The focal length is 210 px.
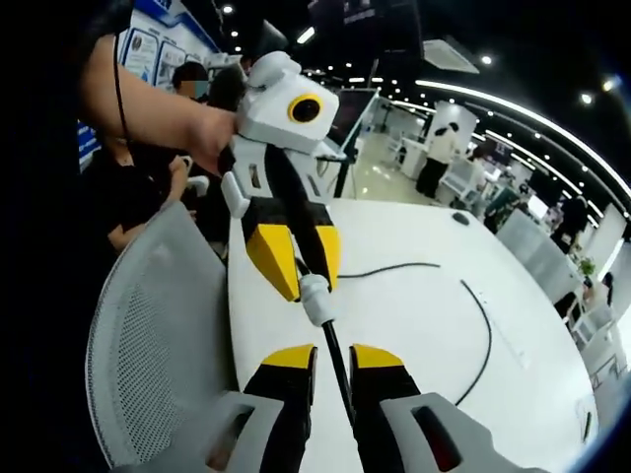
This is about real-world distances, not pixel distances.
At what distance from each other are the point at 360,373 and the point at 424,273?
46.9 centimetres

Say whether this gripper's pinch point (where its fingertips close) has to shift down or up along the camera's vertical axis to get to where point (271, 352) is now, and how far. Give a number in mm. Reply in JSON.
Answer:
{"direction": "down", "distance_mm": 92}

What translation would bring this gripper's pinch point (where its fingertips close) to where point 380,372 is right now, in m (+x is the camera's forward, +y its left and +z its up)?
(-0.051, -0.019, 0.008)

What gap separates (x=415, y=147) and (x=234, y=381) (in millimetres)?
4368

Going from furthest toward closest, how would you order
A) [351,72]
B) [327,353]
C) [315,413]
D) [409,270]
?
[351,72]
[409,270]
[327,353]
[315,413]

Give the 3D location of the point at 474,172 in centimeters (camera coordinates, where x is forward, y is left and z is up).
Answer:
(231.7, -215.9, 104.7)

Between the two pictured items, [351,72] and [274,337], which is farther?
[351,72]

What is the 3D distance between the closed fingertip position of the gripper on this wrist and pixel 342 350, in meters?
0.196

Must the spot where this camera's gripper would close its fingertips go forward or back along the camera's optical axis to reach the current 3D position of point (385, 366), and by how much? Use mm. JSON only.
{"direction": "back", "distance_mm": 47}

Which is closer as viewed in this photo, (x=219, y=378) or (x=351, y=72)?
(x=219, y=378)

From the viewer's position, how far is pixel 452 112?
417.6 centimetres

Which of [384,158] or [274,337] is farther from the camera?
[384,158]

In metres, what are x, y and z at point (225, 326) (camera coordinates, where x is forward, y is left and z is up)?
(0.293, 0.162, -0.132)

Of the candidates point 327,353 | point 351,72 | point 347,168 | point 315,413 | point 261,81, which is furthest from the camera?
point 351,72

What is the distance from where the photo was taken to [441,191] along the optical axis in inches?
119.68

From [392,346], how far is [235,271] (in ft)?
1.028

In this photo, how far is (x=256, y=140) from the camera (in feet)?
0.475

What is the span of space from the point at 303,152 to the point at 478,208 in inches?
126.19

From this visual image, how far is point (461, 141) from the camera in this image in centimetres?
440.5

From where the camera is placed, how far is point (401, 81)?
4.281 metres

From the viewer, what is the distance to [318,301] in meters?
0.119

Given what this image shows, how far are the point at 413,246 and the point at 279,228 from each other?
52.2 centimetres

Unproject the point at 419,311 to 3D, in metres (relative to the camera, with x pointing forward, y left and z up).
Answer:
(0.382, -0.193, -0.136)

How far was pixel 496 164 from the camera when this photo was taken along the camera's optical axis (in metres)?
2.429

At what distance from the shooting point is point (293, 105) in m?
0.127

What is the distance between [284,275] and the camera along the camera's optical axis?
0.118 m

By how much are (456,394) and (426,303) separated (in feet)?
0.703
